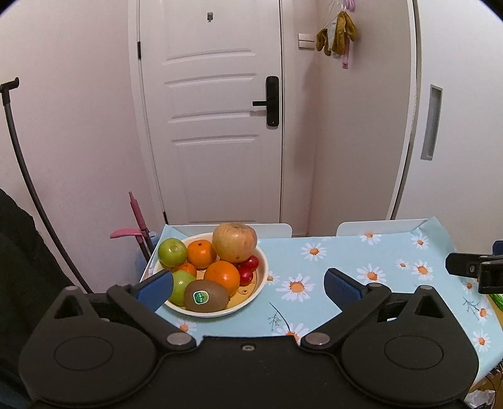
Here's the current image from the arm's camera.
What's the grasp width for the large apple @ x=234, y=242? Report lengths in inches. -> about 2.8 in
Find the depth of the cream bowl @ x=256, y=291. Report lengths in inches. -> about 13.6 in
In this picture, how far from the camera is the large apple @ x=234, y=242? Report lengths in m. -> about 0.361 m
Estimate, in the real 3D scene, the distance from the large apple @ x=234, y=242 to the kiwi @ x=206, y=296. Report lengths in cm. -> about 9.6 cm
